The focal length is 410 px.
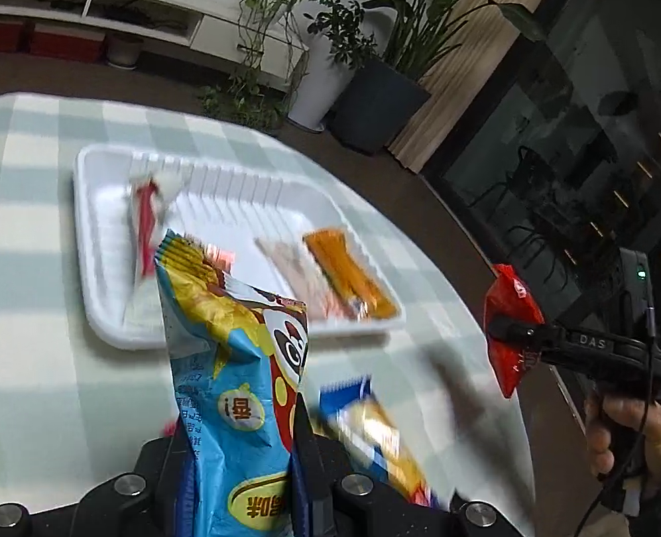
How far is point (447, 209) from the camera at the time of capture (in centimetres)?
265.3

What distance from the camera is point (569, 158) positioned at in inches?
97.47

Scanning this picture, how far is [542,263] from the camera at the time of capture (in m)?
2.620

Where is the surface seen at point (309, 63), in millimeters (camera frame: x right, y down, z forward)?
(-59, -1036, 1894)

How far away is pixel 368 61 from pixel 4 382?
7.206ft

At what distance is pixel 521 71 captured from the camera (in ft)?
7.683

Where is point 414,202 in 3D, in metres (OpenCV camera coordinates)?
(0.484, -0.376, 2.296)

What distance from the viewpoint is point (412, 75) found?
206.7cm

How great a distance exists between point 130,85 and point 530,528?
74.28 inches

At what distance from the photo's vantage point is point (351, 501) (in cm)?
7.3

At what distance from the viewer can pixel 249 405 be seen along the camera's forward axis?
0.090 m

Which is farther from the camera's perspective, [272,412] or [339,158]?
[339,158]

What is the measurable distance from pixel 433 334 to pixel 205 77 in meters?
1.900

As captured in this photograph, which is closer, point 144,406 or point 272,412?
point 272,412

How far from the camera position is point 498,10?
6.631 feet

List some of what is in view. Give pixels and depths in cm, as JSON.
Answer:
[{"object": "orange packet", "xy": [345, 272], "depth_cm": 39.4}, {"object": "blue panda snack bag", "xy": [235, 408], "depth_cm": 8.9}, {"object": "red-and-white wrapper", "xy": [144, 229], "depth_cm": 25.4}, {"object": "blue-and-yellow packet", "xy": [378, 441], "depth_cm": 25.8}, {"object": "white tray", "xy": [96, 302], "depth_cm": 20.3}]

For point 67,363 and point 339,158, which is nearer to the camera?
point 67,363

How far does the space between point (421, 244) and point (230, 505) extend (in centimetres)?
193.6
